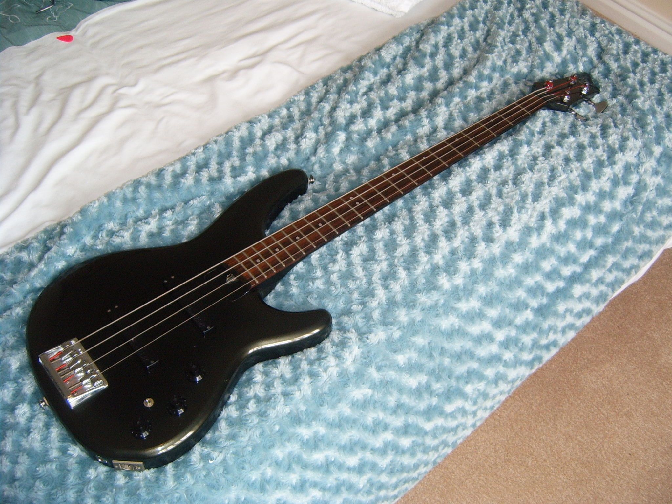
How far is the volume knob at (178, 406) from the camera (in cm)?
87.0
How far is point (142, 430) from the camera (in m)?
0.842
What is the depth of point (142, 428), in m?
0.842
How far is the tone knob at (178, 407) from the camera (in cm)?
87.0
